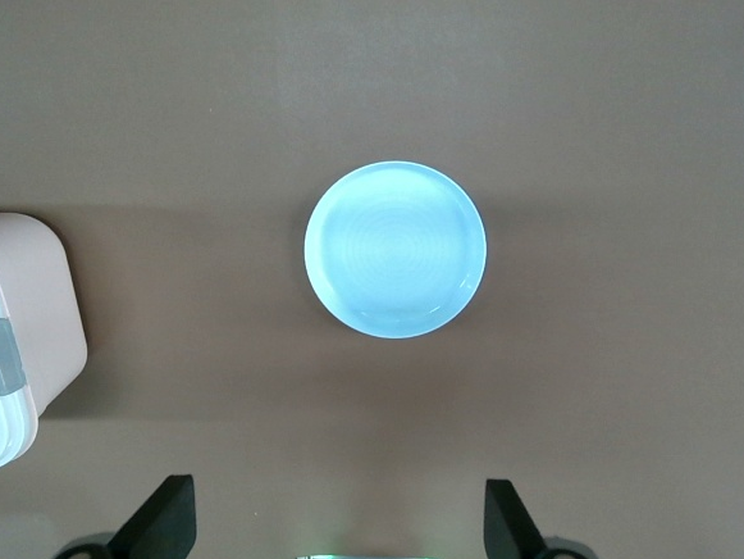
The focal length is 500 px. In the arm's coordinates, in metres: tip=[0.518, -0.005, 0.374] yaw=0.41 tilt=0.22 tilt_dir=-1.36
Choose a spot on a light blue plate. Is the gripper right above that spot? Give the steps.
Light blue plate: pixel (395, 233)
Spot straight below the gripper: (378, 249)
Error right in the picture ≈ 0.017 m
Error up in the picture ≈ 0.016 m
Picture right, in the arm's axes = (cos(yaw), sin(yaw)) = (cos(0.41), sin(0.41)) = (0.917, 0.399)
Picture up, in the arm's axes = (-sin(yaw), cos(yaw)) = (-0.399, 0.917)
Move = error right × picture right + error up × picture up = 0.017 × (0.917, 0.399) + 0.016 × (-0.399, 0.917) = (0.009, 0.021) m
New position = tip + move = (0.518, -0.005) + (0.009, 0.021) = (0.527, 0.016) m
Distance to move = √(0.009² + 0.021²) = 0.023 m
Lined up (within 0.02 m)? 0.023 ≥ 0.02, so no
